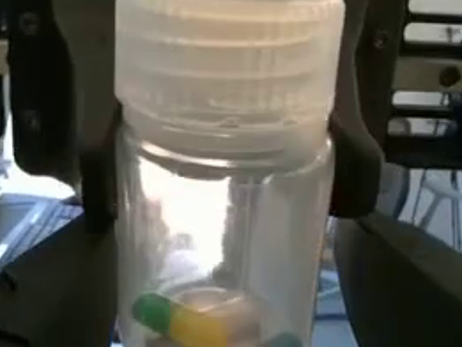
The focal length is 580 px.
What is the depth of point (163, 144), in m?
0.085
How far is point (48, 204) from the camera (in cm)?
130.5
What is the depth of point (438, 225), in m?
3.411
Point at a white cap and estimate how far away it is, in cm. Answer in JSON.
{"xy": [227, 38], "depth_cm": 7.9}
